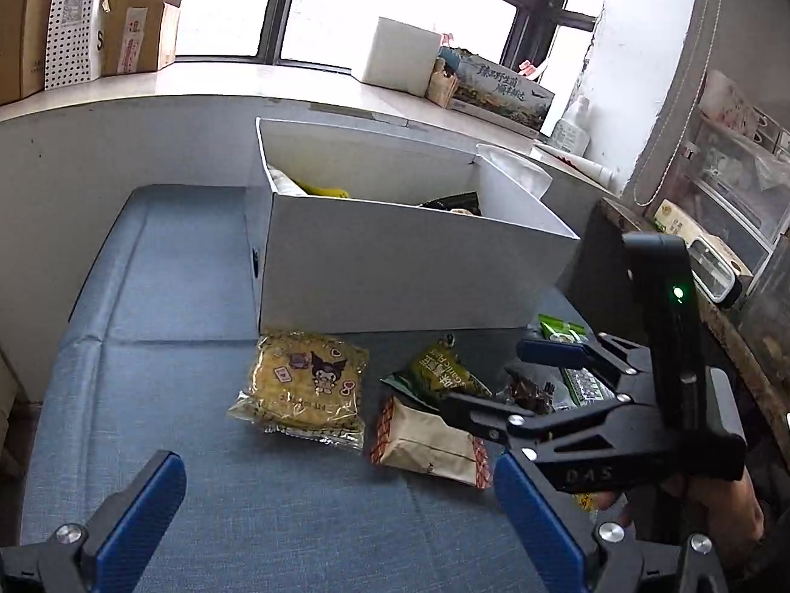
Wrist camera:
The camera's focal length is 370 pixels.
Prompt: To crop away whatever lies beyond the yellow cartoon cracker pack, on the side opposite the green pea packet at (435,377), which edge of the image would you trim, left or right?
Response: left

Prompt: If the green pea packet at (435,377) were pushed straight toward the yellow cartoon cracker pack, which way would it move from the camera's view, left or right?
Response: left

